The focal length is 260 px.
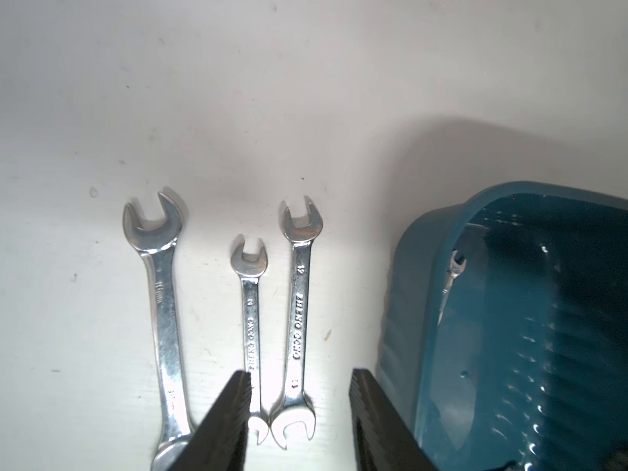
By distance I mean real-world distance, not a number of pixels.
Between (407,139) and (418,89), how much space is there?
35mm

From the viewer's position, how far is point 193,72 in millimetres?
161

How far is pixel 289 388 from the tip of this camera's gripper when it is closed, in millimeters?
96

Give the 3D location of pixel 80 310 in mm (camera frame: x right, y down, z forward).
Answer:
(-139, 41, 152)

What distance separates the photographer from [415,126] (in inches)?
7.59

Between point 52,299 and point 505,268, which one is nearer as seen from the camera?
point 52,299

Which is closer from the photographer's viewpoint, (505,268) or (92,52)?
(92,52)

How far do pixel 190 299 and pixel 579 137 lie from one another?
32.2 centimetres

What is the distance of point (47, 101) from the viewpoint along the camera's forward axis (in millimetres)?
145

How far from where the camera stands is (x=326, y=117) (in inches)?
7.06

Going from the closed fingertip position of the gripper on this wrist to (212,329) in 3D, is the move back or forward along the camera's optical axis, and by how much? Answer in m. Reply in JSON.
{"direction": "forward", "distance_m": 0.073}

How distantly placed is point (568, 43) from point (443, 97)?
12.4 cm

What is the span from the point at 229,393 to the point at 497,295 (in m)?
0.208

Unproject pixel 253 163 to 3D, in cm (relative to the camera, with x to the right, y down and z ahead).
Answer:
(-4.0, -4.4, 17.0)

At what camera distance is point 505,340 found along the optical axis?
21.0cm

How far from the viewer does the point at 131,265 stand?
0.513 feet

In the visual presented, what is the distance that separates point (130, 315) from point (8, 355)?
0.220 feet

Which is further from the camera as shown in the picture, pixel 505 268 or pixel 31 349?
pixel 505 268

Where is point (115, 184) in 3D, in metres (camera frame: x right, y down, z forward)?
(-0.119, -0.029, 0.154)

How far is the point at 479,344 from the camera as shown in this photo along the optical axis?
206 millimetres

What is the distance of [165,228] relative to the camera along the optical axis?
15.8 cm

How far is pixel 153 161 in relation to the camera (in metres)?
0.158

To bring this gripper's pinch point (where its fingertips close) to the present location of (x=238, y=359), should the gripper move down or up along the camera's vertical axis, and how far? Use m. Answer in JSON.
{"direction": "down", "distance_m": 0.027}

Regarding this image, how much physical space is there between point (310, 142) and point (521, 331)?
21.1 centimetres

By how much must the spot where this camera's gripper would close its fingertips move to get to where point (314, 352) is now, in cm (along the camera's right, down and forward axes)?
(0.4, 2.6, 8.7)
